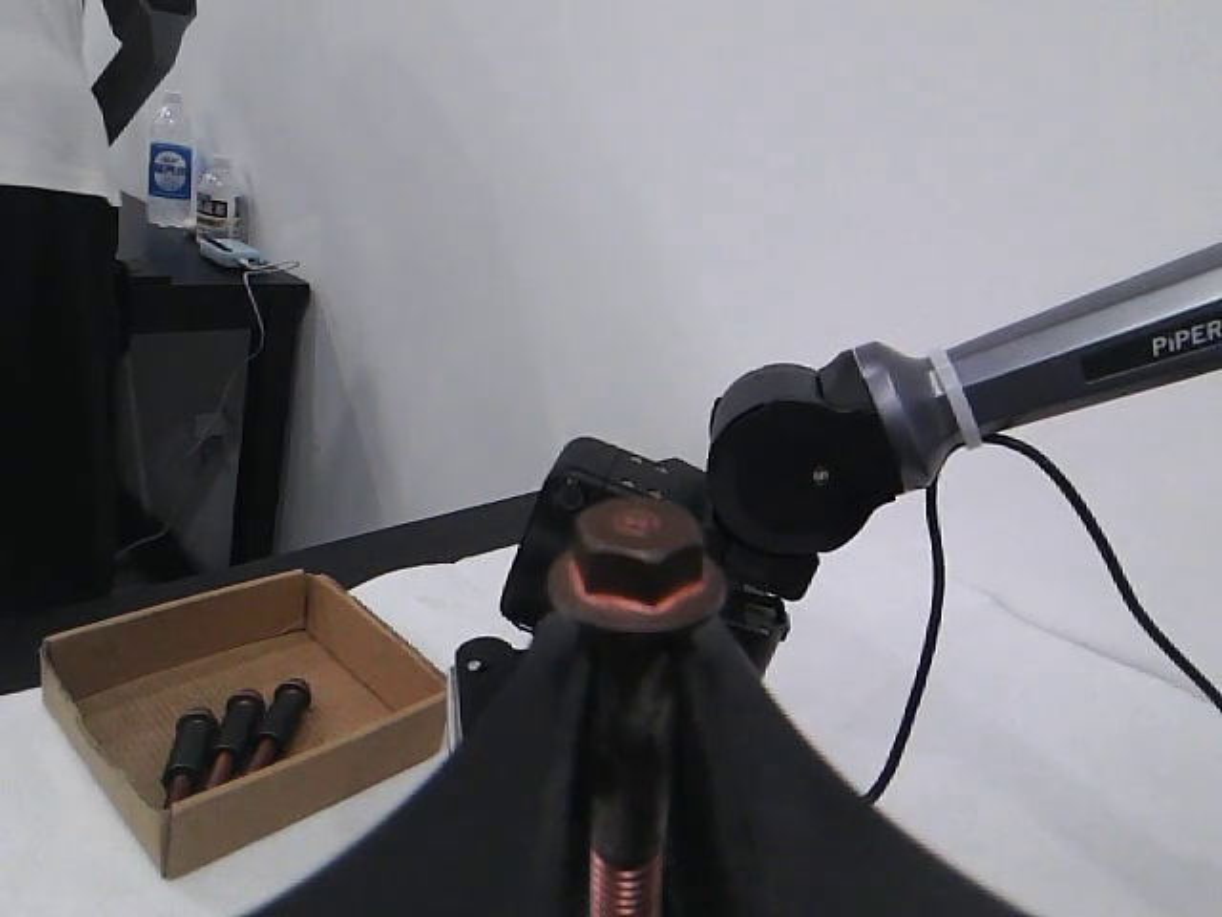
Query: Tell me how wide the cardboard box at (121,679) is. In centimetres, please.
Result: 16.6 cm
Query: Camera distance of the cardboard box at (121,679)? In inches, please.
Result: 20.8 in
